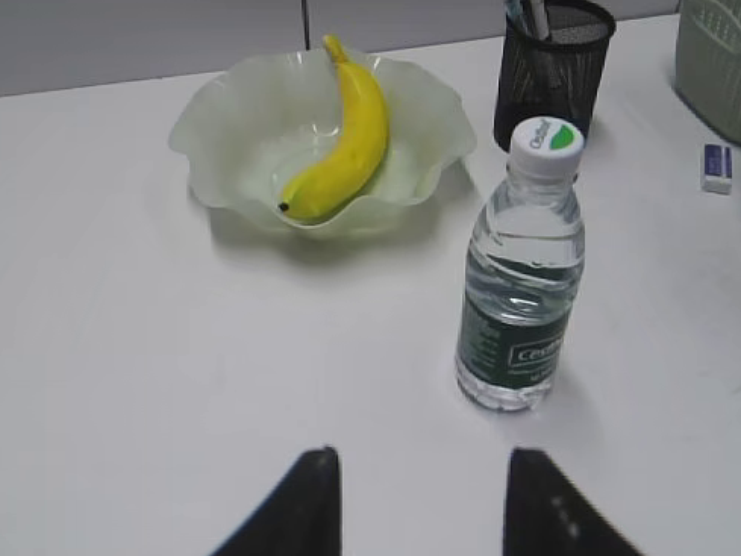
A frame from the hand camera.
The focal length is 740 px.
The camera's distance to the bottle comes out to 363 millimetres.
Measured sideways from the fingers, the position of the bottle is 53 millimetres right.
